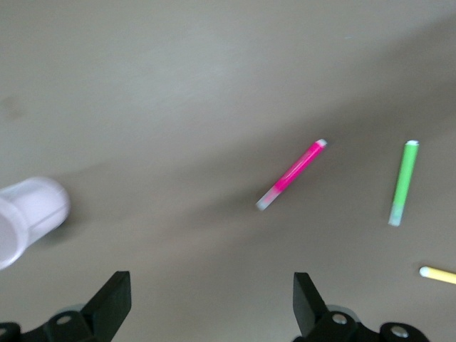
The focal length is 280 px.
> Seen in this image, does the pink cup at 28,217 lie left or right of the gripper?
a) left b) right
a
> The pink marker at 292,174 is the target. Which way does the pink cup at 28,217 have to move in the image to reach it, right or left?
a) right b) left
a
> Which way must the pink cup at 28,217 move to reach the green pen at 404,182, left or right?
a) left b) right
b
> Is a 52 cm forward movement of the gripper going to overshoot the green pen at 404,182 with the fingertips?
a) Yes b) No
a
> Would the gripper's fingertips be past the pink cup at 28,217 after a 10 cm push forward?
a) No b) Yes
a
